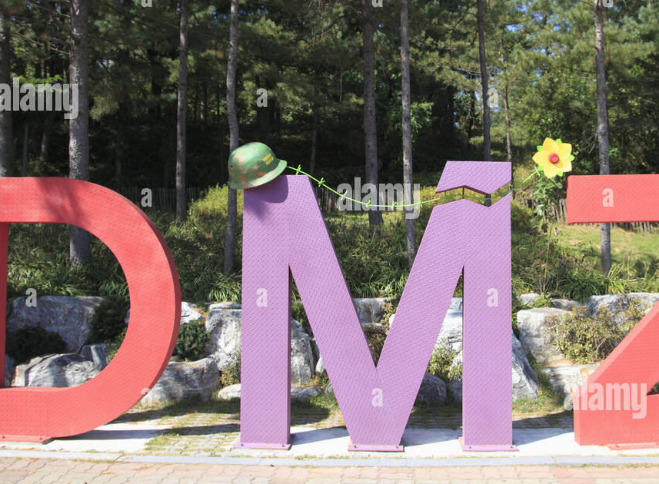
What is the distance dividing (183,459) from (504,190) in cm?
436

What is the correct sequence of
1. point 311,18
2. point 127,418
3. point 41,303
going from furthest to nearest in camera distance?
1. point 311,18
2. point 41,303
3. point 127,418

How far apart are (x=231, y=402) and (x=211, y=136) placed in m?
21.0

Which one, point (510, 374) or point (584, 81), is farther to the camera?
point (584, 81)

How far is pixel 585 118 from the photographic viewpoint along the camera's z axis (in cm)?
2311

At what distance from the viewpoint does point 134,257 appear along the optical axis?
684 centimetres

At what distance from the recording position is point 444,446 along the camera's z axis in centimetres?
647

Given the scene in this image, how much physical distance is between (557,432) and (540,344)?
244 centimetres

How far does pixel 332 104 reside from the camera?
71.0 feet

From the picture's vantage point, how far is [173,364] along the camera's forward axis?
342 inches

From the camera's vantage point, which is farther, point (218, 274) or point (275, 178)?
point (218, 274)

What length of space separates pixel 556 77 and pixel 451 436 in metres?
18.3

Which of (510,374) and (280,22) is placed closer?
(510,374)

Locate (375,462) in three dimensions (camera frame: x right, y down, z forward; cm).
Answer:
(47, 219, 607)

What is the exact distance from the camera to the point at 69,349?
31.4ft

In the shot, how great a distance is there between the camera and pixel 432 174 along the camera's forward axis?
26433mm

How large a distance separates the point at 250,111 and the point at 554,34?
12.2 meters

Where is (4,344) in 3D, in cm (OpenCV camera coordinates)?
(-369, 117, 728)

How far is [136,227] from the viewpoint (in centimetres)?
686

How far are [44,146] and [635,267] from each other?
21251mm

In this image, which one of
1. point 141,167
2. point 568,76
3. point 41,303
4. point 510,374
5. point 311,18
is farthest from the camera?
point 141,167

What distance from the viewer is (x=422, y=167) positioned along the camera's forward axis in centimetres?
2888

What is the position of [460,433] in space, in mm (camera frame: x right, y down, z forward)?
(1522, 2213, 6952)
